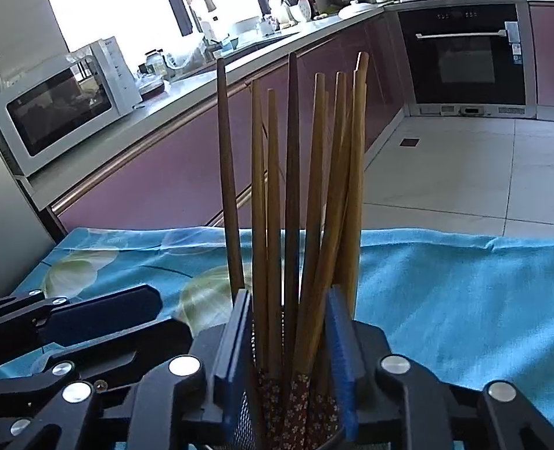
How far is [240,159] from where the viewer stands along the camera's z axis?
1.13m

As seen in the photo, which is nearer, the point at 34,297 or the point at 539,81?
the point at 34,297

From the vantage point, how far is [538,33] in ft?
4.50

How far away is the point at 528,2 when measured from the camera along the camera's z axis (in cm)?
128.9

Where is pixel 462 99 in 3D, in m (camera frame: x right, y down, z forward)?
(1.185, -0.796, 1.959)

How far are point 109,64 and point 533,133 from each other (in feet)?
6.86

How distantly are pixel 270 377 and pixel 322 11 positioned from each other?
2532 mm

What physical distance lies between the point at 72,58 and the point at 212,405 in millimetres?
1021

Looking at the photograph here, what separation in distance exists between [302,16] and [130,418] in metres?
2.35

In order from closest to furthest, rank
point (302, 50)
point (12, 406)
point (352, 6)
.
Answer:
point (12, 406)
point (302, 50)
point (352, 6)

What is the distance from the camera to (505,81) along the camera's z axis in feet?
5.55

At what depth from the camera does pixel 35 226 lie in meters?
0.58

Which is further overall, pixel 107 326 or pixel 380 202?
pixel 380 202

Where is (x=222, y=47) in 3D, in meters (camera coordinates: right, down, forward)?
(-0.268, -0.855, 1.566)

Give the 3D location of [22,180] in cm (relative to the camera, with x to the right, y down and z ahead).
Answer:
(-55.1, -9.1, 62.3)

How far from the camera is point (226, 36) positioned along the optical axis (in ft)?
5.26

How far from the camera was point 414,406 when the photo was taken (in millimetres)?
63

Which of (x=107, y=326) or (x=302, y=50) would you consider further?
(x=302, y=50)

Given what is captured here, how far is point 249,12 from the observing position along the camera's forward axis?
2.01m

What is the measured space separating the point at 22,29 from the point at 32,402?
142.2 centimetres

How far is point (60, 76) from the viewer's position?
0.78 metres

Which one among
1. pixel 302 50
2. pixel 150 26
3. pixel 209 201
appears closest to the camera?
pixel 209 201

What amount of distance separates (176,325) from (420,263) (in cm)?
22.4
